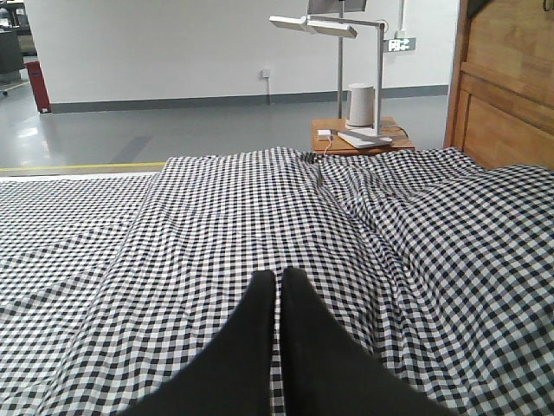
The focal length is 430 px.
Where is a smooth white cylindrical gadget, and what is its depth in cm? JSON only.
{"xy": [362, 93], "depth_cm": 186.2}
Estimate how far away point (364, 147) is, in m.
1.670
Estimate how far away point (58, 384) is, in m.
0.590
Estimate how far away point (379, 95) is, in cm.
170.7
